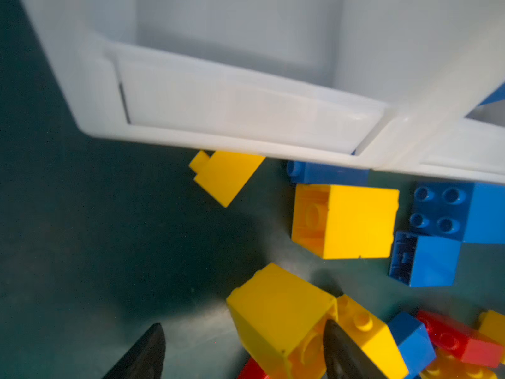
Compared to the blue brick at <306, 172>, does the blue lego at <466, 212> lie to the left or the right in this wrist-camera image?
a) left b) right
b) right
Which lateral side of the fingertips, as seen in the photo, is the yellow lego at <344, 217> on?
a) left b) right
b) right
As seen in this image, should the gripper go up or down to move away from the blue lego at <466, 212>?
a) up b) down
b) down
